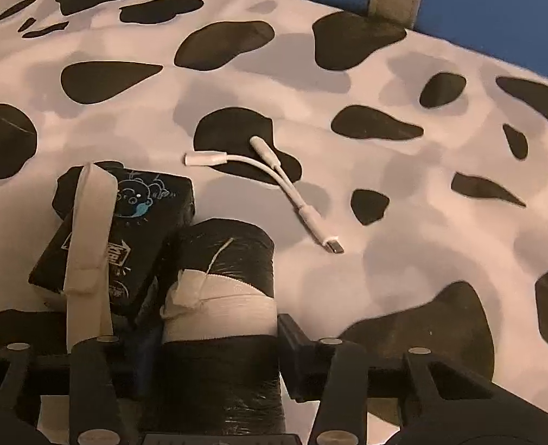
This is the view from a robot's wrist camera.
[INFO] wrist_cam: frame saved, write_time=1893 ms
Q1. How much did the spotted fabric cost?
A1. Can't tell from the photo.

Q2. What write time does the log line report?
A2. The log line reports a write time of 1893 ms.

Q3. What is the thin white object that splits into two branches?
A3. It is a white cable splitter or adapter.

Q4. how about the black roll at <225, 278>, is it farther than 5 centimeters from the camera
Write 1 for yes and 0 for no.
A4. 1

Q5. What distance is the cow-print sheet at <388, 230> from the camera at? Round it. Answer in a sentence.
A5. Looking through the camera, the cow-print sheet at <388, 230> is about 20 centimeters away.

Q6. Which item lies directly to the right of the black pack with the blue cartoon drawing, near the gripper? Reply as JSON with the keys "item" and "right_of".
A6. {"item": "black roll with a pale band", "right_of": "black pack with a blue cartoon drawing"}

Q7. Using depth, how far is the cow-print sheet at <388, 230> from the black tissue pack at <122, 230>? Round it. Answer in a sentence.
A7. The vector from the cow-print sheet at <388, 230> to the black tissue pack at <122, 230> has a length of 13 centimeters.

